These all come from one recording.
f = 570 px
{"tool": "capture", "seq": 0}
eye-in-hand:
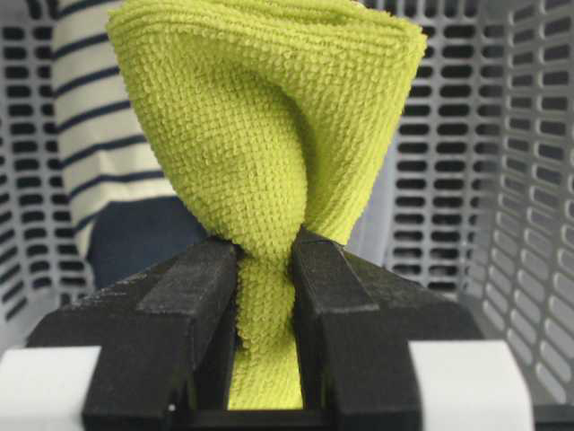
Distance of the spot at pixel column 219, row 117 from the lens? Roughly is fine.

0.13 metres

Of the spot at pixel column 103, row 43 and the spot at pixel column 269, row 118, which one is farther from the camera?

the spot at pixel column 103, row 43

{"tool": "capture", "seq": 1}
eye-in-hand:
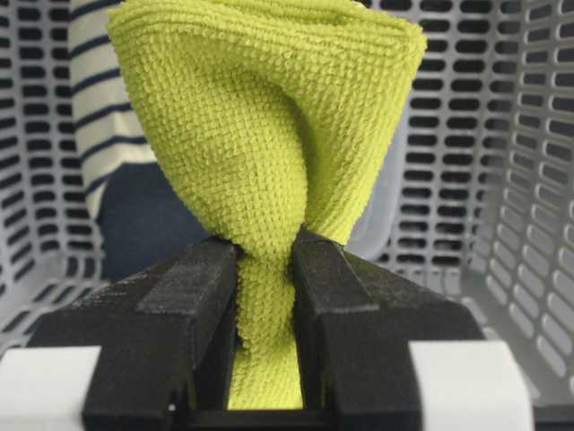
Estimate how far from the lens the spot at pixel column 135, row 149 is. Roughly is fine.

0.29 metres

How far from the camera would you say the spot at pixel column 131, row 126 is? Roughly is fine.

0.29 metres

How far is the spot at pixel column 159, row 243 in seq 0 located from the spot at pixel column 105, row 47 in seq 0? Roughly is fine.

0.10 metres

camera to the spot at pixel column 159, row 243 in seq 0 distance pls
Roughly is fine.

0.30 metres

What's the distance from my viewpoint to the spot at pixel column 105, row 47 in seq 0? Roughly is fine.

0.28 metres

